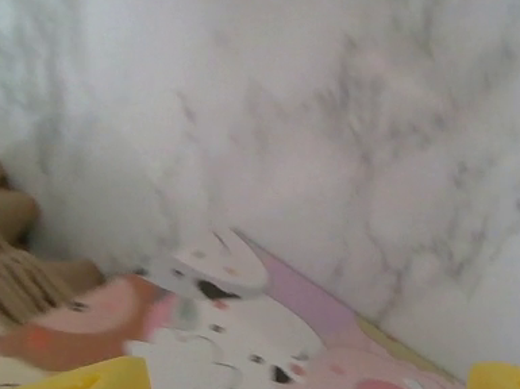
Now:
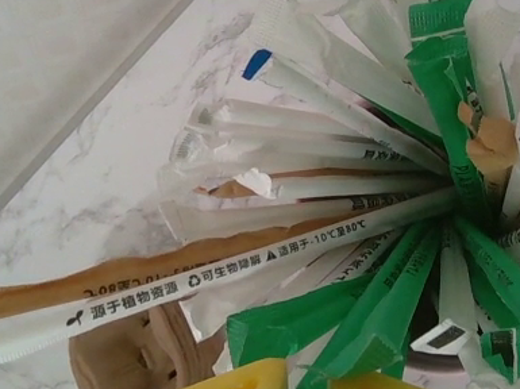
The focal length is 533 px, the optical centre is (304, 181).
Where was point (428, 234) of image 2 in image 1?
out of view
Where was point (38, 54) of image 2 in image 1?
out of view
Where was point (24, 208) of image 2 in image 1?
out of view
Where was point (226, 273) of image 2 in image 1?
out of view
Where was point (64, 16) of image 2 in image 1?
out of view
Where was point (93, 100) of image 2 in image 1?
out of view
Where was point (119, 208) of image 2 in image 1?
out of view
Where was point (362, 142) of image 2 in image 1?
out of view
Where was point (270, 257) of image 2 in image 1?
out of view
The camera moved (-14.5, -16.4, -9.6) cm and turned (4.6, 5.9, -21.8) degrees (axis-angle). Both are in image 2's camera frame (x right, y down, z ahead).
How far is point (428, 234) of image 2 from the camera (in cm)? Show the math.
In image 1: out of view, so can't triangulate
Depth by eye: about 15.9 cm
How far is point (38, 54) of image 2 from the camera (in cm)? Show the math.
In image 1: out of view, so can't triangulate
Depth by eye: about 45.3 cm
